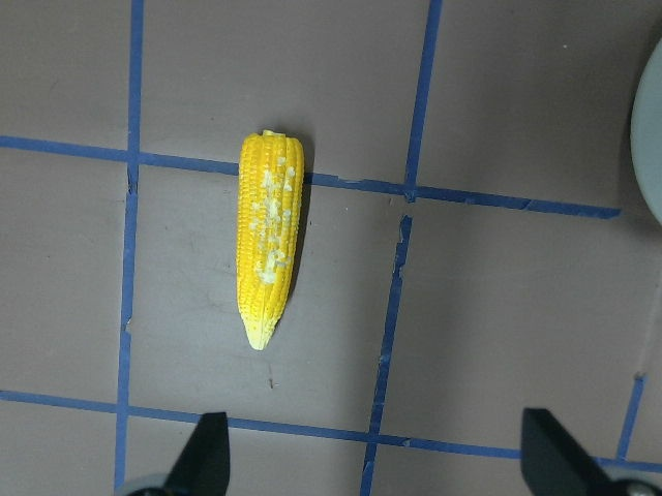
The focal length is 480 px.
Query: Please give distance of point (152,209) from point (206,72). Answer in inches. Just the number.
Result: 4.9
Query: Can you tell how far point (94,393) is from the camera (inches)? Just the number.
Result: 17.9
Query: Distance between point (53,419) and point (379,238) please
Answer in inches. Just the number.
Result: 14.0
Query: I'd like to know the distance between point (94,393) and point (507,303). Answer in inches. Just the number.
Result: 15.5
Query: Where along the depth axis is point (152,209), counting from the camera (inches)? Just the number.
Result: 16.5
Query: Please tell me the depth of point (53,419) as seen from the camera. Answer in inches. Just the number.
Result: 18.1
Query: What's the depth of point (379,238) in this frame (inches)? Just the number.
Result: 16.6
